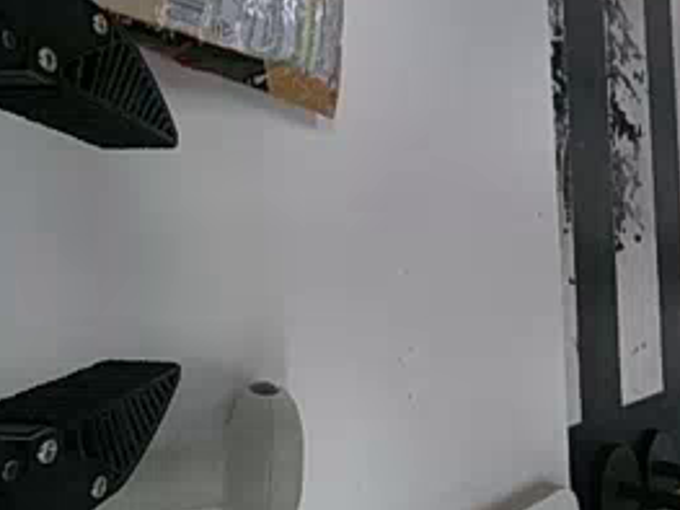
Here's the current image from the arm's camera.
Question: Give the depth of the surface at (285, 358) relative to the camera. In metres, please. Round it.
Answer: The camera is 0.34 m from the surface at (285, 358).

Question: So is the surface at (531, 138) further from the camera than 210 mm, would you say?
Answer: yes

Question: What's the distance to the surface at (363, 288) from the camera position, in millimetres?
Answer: The surface at (363, 288) sits about 381 mm away.

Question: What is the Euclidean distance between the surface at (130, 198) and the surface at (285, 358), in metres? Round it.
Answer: approx 0.13 m

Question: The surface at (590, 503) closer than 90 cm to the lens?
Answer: no

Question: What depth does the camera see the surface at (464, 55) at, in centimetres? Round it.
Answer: The surface at (464, 55) sits about 46 cm away.

